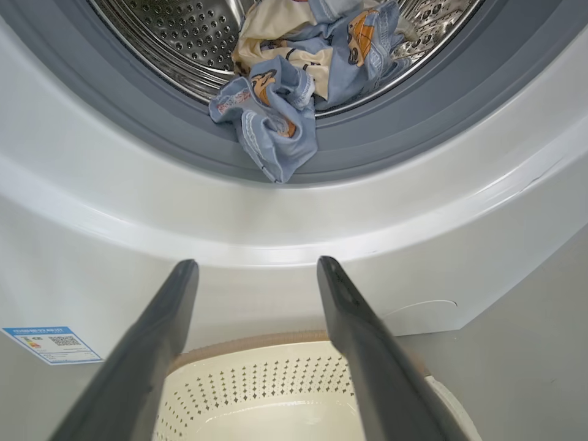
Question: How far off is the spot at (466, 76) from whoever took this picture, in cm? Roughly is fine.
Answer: I'd estimate 21 centimetres.

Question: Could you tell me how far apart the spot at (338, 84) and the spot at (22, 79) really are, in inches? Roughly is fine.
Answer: 9 inches or so.

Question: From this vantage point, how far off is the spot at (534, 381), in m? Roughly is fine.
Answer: Somewhere near 0.45 metres.

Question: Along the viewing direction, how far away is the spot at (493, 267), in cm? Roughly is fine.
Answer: Somewhere near 36 centimetres.

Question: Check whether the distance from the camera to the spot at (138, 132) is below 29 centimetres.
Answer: Yes.

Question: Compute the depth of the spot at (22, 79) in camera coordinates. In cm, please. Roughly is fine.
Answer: Close to 14 centimetres.

